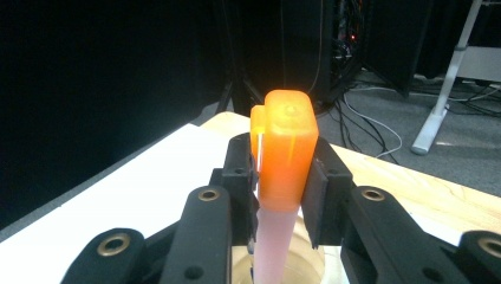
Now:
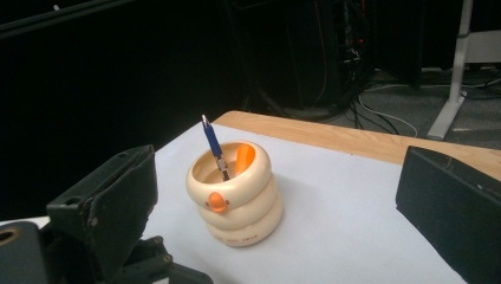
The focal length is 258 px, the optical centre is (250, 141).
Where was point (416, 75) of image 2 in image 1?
[407, 82]
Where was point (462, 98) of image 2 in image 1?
[445, 111]
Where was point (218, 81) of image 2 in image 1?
[199, 61]
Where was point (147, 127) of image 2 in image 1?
[111, 108]
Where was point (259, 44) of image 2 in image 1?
[249, 25]
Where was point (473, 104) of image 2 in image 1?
[454, 118]
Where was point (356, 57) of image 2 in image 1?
[347, 54]
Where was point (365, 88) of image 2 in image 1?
[351, 87]
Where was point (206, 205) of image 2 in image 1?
out of view
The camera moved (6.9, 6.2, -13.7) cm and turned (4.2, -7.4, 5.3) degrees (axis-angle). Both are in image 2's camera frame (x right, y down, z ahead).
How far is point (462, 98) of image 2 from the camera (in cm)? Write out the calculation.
In image 1: (445, 111)
Lens distortion: small
Without the rotation = (445, 111) rotated by (-4.2, 7.4, -5.3) degrees = (498, 106)
Disparity in x = 498 − 462 = 36 px
Pixels from centre = 498 − 250 = 248 px
Depth = (focal length × move right − pixels from centre × move ahead) ÷ disparity = (258 × 6.9 − 248 × (-13.7)) ÷ 36 = (1780.2 − (-3397.6)) ÷ 36 = 5177.8 ÷ 36 = 143.8 cm
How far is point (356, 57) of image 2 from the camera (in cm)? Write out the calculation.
In image 1: (347, 54)
Lens distortion: small
Without the rotation = (347, 54) rotated by (-4.2, 7.4, -5.3) degrees = (376, 60)
Disparity in x = 376 − 356 = 20 px
Pixels from centre = 376 − 250 = 126 px
Depth = (focal length × move right − pixels from centre × move ahead) ÷ disparity = (258 × 6.9 − 126 × (-13.7)) ÷ 20 = (1780.2 − (-1726.2)) ÷ 20 = 3506.4 ÷ 20 = 175.3 cm
